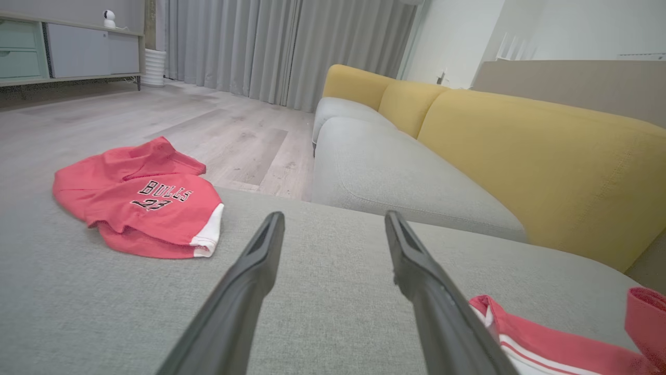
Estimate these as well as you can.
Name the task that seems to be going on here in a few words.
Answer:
Picking up clothes from a sofa
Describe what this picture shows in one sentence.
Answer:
A gripper's two dark fingers reach over a grey sofa seat with red and white clothing on it, in a living room with yellow sofa backs, a pale wood floor, grey curtains and a low cabinet.
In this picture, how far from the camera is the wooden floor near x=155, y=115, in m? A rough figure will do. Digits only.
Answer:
1.8
